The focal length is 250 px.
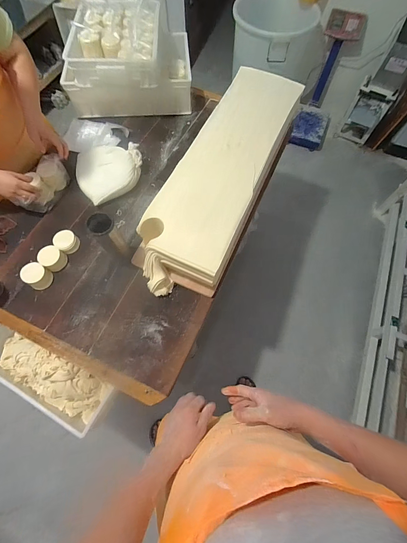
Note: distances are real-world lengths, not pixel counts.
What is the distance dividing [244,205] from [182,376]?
4.710 feet

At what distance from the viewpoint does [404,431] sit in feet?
4.425

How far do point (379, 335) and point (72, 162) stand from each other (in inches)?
67.29

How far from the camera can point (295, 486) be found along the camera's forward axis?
0.775ft

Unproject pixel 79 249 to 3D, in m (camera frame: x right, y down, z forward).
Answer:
(-0.434, -0.075, 0.879)

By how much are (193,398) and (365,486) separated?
0.389 meters

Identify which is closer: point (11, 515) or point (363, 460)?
point (363, 460)

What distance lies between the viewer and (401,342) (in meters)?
1.482

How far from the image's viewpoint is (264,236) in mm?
1941

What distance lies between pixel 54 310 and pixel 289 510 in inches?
31.55

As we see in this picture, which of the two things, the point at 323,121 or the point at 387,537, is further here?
the point at 323,121

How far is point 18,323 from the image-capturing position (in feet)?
2.540

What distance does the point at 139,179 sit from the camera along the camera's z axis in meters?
0.978

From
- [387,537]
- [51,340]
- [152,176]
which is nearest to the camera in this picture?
[387,537]

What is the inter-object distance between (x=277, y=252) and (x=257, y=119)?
111.8 centimetres

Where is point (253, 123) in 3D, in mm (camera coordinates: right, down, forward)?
(182, -542, 921)

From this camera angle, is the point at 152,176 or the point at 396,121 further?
the point at 396,121

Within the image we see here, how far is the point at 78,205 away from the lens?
38.01 inches

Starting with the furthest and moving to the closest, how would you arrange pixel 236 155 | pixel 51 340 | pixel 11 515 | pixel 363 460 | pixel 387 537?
pixel 11 515 > pixel 236 155 > pixel 51 340 > pixel 363 460 > pixel 387 537

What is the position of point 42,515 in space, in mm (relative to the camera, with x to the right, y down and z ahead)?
(-848, 1282, 1308)

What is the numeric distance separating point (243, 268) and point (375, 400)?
1.117 meters

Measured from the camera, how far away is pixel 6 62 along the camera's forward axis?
80.7 centimetres

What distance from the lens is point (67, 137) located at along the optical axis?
107.5 cm
